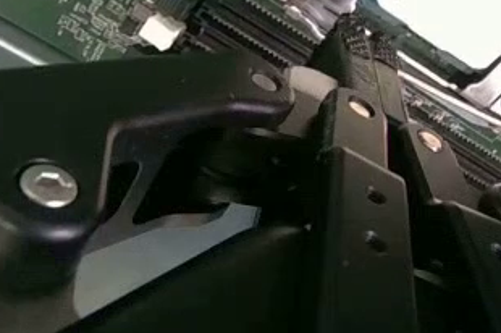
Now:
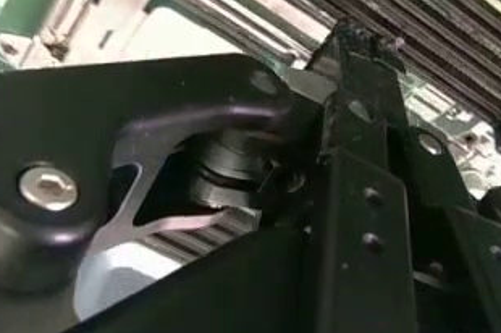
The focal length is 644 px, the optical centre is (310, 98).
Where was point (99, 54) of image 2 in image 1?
out of view
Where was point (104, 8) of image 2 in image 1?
out of view
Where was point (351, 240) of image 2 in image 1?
on the gripper
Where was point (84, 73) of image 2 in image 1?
on the gripper
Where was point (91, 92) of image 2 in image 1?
on the gripper
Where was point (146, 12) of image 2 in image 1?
out of view
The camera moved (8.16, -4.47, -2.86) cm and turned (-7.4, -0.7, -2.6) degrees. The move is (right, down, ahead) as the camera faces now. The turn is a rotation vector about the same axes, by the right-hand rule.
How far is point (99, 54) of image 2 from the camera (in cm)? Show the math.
Match in image 1: out of view, so can't triangulate
Depth by eye: about 17.8 cm
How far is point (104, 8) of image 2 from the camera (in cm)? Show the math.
Match in image 1: out of view, so can't triangulate
Depth by eye: about 16.8 cm
